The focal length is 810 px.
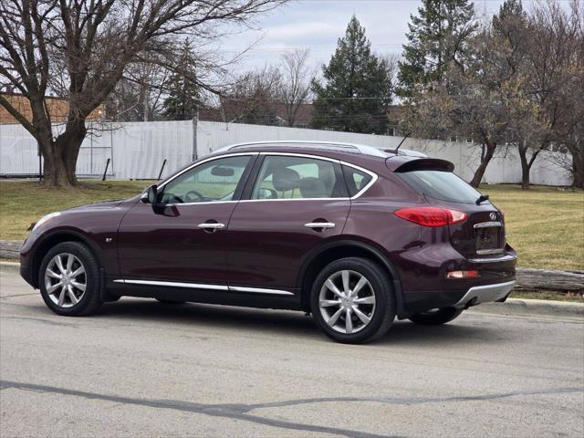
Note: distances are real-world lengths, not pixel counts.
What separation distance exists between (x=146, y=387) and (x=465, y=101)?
4242cm

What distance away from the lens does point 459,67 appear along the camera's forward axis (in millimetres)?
50312

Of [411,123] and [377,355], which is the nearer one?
[377,355]

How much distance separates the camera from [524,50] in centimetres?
4853

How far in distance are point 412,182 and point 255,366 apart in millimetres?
2157

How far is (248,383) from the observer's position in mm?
5793

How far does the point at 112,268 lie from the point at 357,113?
234ft

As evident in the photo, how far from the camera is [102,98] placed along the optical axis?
83.7 feet

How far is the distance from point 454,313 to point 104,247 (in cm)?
355

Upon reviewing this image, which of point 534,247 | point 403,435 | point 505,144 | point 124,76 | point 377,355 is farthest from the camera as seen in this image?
point 505,144

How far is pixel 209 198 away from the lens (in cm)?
779

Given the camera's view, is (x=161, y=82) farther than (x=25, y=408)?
Yes

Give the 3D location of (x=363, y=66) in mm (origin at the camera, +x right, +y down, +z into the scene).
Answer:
(6888, -14698, 78000)

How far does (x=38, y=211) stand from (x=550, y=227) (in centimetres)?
1267

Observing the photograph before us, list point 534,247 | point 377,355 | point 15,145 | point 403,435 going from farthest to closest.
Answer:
1. point 15,145
2. point 534,247
3. point 377,355
4. point 403,435

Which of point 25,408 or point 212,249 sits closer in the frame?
point 25,408

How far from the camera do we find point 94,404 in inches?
206

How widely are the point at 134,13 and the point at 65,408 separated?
22.9m

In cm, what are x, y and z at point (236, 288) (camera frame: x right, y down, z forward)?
(-51, 64, 743)

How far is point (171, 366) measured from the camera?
6.27 meters

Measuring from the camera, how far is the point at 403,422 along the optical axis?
4922mm

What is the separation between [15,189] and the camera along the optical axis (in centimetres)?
2747

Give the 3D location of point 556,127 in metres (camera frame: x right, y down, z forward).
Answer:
(16.23, -5.64, 49.84)
